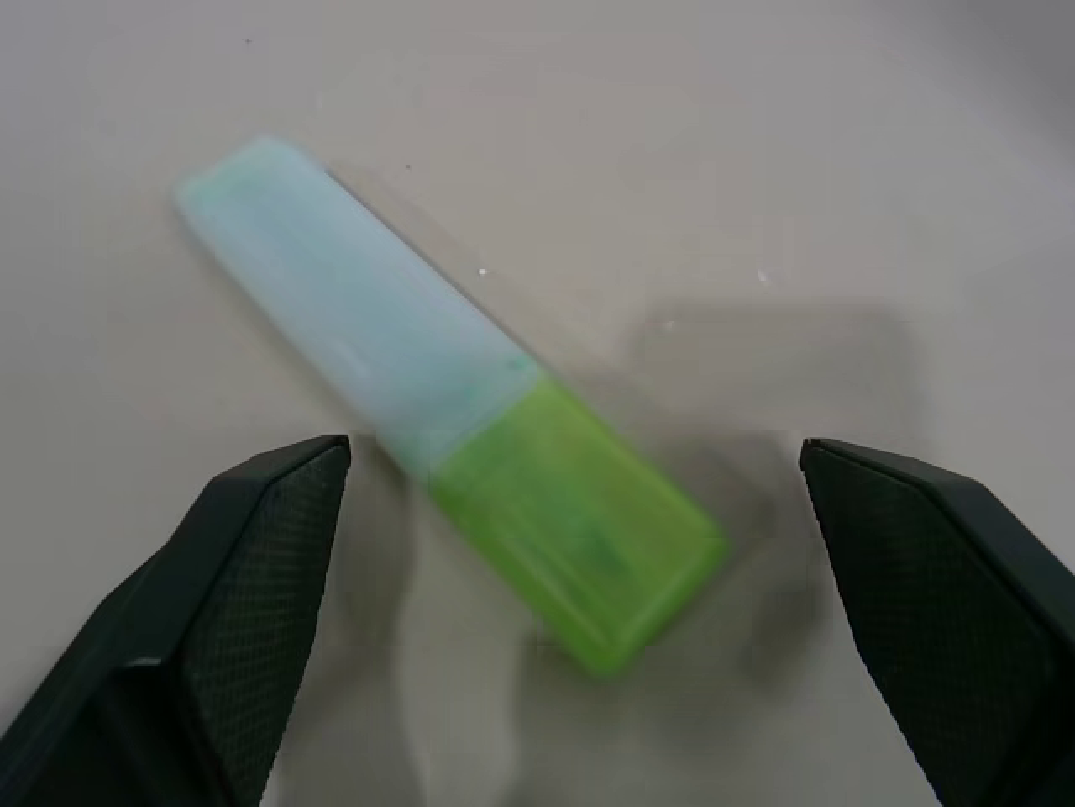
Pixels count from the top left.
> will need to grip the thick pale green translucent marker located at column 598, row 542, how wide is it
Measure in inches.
1.1 in
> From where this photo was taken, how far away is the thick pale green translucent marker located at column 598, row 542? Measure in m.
0.094 m
